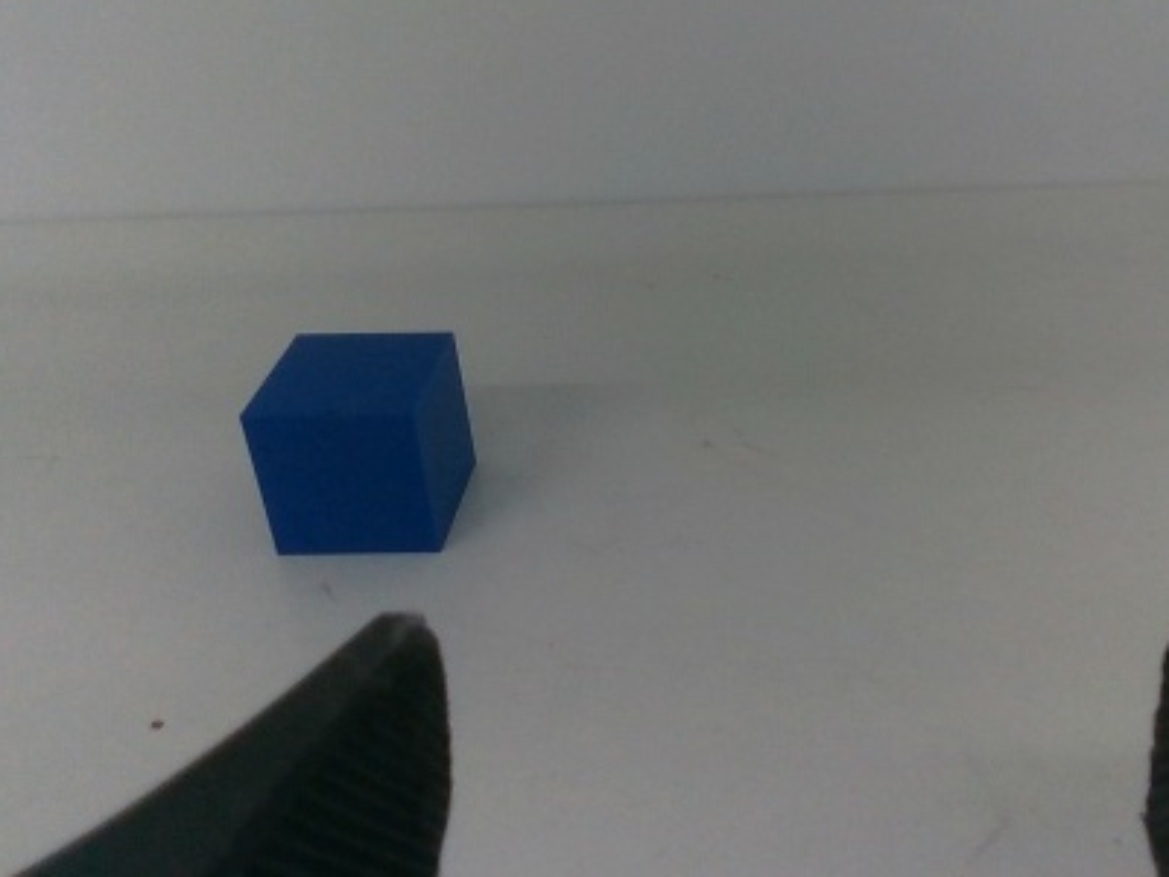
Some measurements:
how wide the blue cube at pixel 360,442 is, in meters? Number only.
0.071
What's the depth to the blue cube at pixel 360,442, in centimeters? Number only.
39.1
